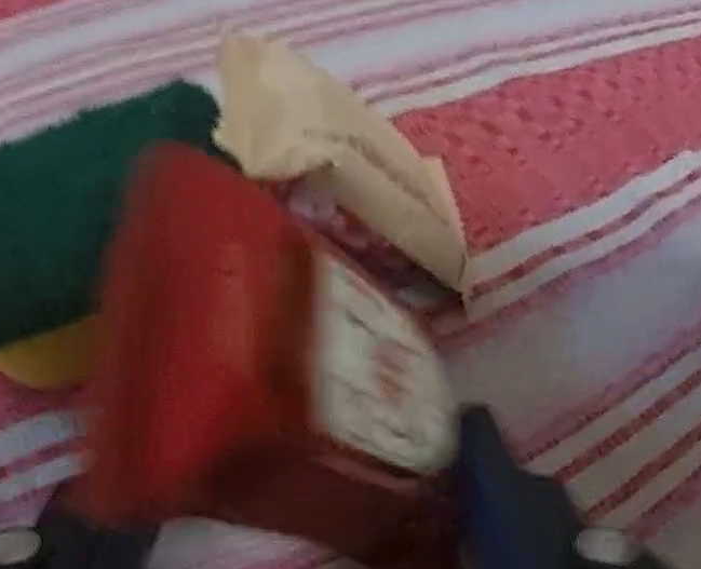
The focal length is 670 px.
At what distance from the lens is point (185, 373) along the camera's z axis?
0.222ft

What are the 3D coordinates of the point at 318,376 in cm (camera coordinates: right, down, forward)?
(-0.4, 1.1, 8.3)

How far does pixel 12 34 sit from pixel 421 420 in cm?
20.6

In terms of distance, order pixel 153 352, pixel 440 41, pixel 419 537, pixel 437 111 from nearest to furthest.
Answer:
1. pixel 153 352
2. pixel 419 537
3. pixel 437 111
4. pixel 440 41

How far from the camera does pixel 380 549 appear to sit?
0.354ft

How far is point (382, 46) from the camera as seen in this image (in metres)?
0.210

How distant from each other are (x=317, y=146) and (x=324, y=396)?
5.2 cm

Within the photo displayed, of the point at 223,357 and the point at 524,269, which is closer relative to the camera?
the point at 223,357

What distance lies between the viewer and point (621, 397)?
140 mm

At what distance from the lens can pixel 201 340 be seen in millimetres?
70

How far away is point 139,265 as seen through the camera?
0.070 metres

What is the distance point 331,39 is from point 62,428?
150 mm

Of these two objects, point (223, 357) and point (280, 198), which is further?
point (280, 198)

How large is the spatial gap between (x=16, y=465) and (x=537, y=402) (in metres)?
0.110

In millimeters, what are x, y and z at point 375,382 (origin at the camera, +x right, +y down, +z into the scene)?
(4, 14, 94)

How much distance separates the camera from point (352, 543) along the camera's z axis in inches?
3.99

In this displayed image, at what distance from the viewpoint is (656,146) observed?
0.628 ft

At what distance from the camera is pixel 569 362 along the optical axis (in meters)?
0.145

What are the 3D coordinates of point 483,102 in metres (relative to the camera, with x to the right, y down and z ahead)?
(0.041, -0.056, 0.197)

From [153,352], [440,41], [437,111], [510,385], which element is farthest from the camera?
[440,41]

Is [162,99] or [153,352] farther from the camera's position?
[162,99]

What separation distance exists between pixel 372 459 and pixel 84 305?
62 millimetres

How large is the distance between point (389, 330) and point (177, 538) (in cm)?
5.7
